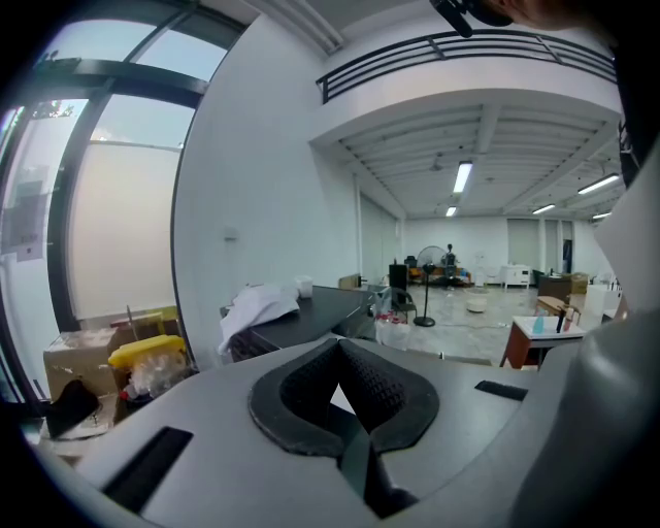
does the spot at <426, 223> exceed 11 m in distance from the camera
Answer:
no
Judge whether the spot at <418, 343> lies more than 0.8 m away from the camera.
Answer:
yes
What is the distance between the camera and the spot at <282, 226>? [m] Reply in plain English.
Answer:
About 1.38 m.
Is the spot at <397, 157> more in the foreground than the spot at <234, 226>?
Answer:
no
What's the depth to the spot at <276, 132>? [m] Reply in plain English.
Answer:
1.23 m, roughly.
